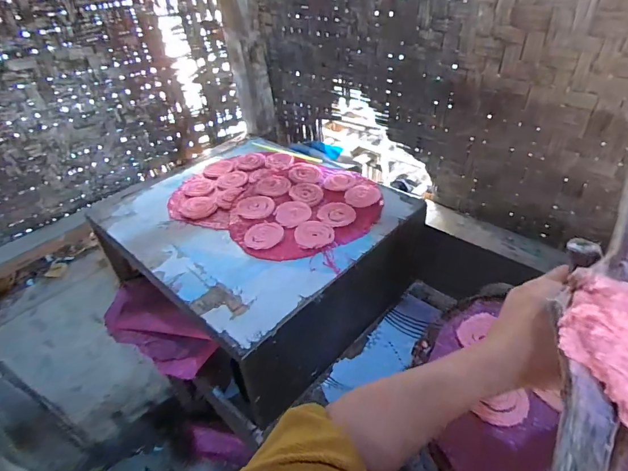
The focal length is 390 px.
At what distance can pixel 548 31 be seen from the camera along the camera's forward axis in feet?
2.30

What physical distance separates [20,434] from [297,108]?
1321 millimetres

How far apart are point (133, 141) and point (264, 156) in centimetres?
46.7

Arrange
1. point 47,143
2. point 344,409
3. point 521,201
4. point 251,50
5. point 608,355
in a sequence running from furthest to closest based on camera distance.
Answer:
point 251,50 > point 47,143 > point 521,201 > point 344,409 > point 608,355

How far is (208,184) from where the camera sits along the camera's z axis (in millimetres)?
1009

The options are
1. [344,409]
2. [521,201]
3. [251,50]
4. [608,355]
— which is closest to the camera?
[608,355]

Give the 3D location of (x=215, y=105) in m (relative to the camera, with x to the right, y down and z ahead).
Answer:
(-0.348, -0.460, 1.362)

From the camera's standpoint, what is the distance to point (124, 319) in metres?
0.98

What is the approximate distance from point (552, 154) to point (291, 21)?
0.80 meters

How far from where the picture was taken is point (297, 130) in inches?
55.62

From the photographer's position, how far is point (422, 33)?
35.12 inches

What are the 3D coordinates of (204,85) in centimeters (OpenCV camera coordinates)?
(-36.9, -50.3, 129.7)

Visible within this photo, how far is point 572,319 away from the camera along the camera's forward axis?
0.25 m

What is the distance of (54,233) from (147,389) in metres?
0.66

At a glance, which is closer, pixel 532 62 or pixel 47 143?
pixel 532 62

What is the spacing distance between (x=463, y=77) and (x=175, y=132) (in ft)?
3.01

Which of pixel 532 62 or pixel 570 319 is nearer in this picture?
pixel 570 319

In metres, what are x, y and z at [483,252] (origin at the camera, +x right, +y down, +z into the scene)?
(0.423, 0.043, 0.964)

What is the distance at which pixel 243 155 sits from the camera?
1.11 meters

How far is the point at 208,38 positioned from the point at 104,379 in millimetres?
1165

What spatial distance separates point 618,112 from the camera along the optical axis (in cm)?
69.1

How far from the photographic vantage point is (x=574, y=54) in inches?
27.18

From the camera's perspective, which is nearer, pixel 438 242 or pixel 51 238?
pixel 438 242
